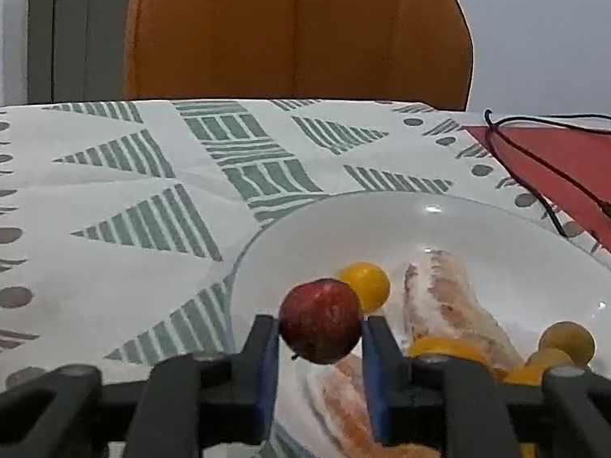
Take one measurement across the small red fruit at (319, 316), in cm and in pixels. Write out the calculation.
Real span ~ 2.2 cm
Opposite edges: (319, 279), (319, 364)
Span in pixels = 364 - 279 = 85 px
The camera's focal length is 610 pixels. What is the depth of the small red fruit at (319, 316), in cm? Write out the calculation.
Depth = focal length * real span / span in pixels = 610 * 2.2 / 85 = 15.8 cm
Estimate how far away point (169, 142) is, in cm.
40.2
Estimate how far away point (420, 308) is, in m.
0.270
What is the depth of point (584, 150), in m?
0.566
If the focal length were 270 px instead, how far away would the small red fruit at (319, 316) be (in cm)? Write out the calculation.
Depth = focal length * real span / span in pixels = 270 * 2.2 / 85 = 7.0 cm
